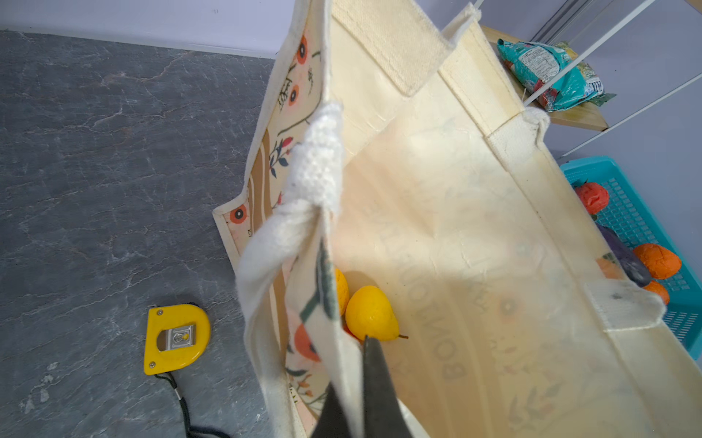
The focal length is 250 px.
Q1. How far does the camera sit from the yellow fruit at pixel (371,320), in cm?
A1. about 26.2 centimetres

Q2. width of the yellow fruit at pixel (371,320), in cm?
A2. about 5.2 centimetres

